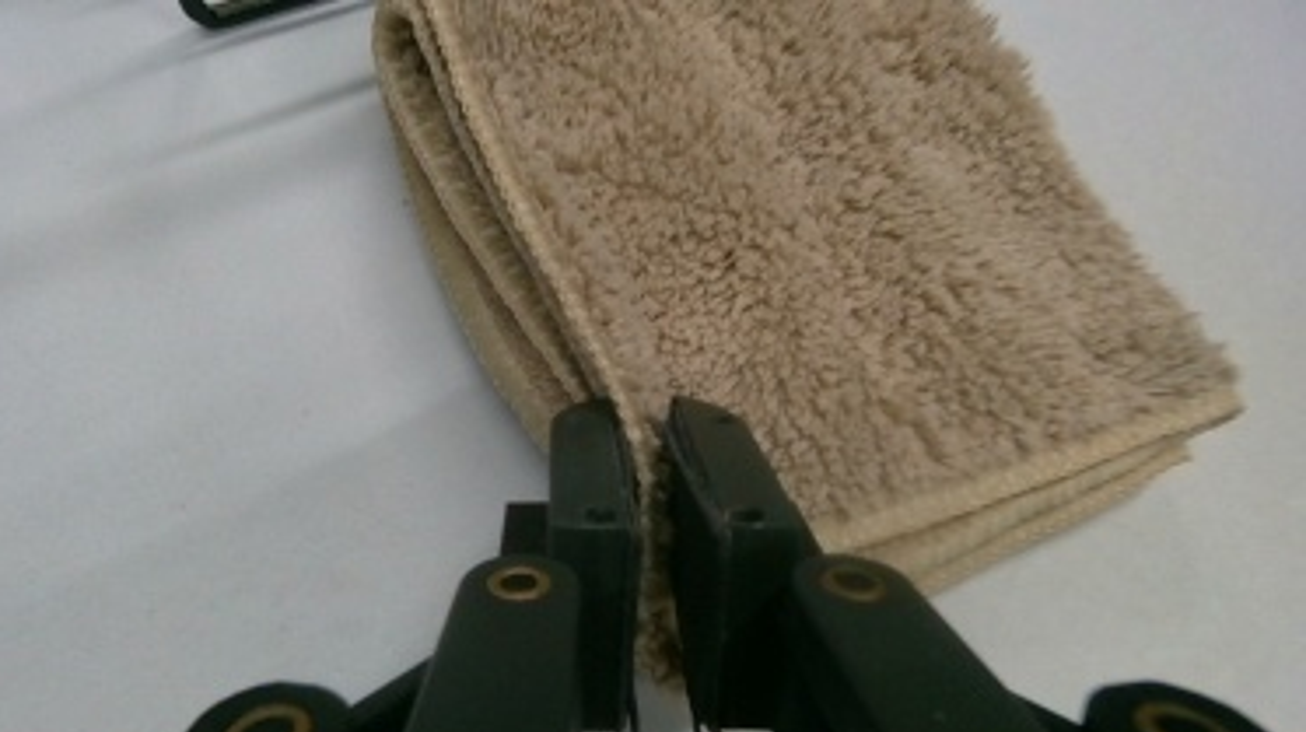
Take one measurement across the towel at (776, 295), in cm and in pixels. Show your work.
Physical span ≈ 12.6 cm
Edges: (449, 295), (1171, 295)
Apparent span = 1171 − 449 = 722 px
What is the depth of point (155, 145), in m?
0.136
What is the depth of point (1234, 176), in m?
0.186
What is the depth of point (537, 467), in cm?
12.4
